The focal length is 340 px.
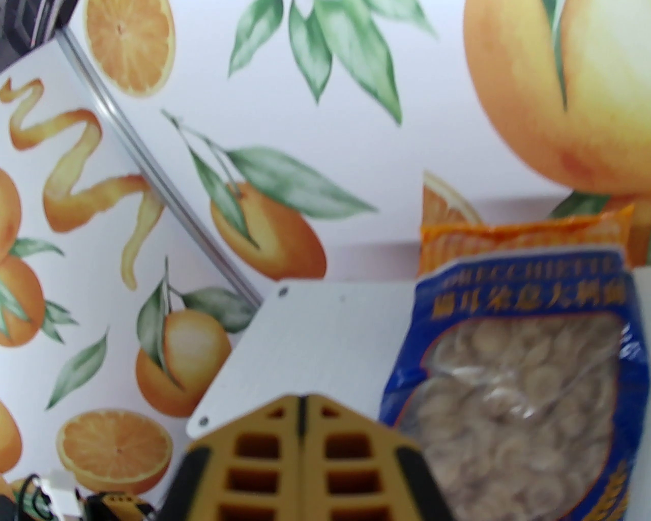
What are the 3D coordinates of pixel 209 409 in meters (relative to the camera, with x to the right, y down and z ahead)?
(-0.087, 0.149, 0.276)

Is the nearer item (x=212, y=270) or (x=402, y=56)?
(x=402, y=56)

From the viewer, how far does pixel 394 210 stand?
45.7 cm

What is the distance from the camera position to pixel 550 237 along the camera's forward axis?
176 mm

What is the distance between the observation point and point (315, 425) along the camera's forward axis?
70 millimetres

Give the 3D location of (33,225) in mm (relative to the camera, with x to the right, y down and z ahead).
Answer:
(-532, -42, 494)

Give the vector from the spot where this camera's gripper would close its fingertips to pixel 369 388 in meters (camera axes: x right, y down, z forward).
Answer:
(0.044, 0.052, 0.133)

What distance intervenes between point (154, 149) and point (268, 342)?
0.53m

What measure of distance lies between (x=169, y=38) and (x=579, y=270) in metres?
0.56

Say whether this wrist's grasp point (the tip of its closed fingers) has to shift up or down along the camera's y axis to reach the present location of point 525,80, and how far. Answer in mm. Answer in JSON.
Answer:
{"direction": "up", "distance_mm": 209}

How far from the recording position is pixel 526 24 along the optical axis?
198 mm

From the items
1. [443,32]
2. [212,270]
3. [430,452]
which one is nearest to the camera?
[430,452]

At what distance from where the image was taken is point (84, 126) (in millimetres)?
568

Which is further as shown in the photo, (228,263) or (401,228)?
(228,263)

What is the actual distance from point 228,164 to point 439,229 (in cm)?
40.9

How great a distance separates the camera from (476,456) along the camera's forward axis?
4.64 inches

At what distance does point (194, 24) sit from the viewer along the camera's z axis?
0.38 meters

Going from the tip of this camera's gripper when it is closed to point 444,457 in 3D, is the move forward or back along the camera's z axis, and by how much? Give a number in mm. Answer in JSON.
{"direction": "forward", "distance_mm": 38}

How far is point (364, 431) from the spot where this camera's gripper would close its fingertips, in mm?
25

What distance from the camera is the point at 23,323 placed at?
0.47m

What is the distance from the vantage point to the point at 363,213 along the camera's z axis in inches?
19.32

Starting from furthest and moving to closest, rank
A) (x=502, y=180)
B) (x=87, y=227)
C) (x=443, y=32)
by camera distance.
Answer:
(x=87, y=227), (x=502, y=180), (x=443, y=32)

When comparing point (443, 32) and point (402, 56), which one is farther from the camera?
point (402, 56)

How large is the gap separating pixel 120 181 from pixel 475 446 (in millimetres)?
742

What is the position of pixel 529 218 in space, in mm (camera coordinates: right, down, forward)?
(273, -35, 341)

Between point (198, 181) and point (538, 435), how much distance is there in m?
0.67

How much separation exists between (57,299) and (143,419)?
340 mm
